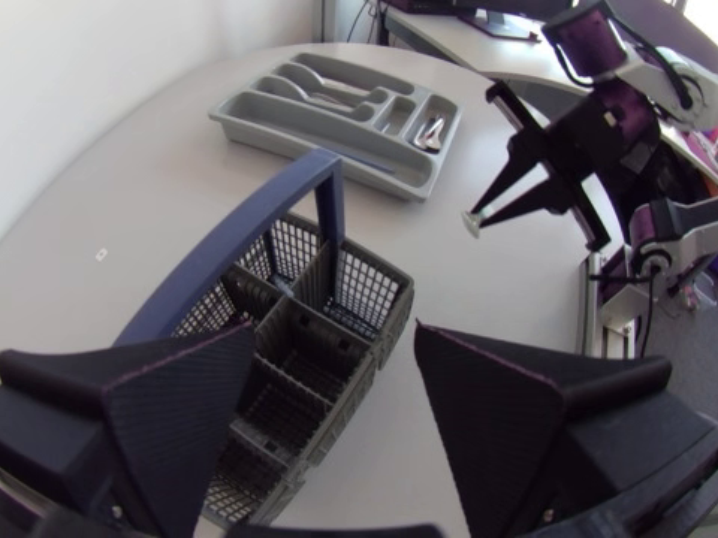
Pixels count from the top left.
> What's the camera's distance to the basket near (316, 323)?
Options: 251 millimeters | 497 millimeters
251 millimeters
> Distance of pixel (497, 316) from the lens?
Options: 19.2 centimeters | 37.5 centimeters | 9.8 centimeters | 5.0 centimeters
37.5 centimeters
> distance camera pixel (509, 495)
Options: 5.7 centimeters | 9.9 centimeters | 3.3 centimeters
5.7 centimeters
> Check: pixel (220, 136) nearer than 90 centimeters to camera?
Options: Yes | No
Yes
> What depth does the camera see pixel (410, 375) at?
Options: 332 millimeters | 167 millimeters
332 millimeters
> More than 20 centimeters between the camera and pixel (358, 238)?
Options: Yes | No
Yes
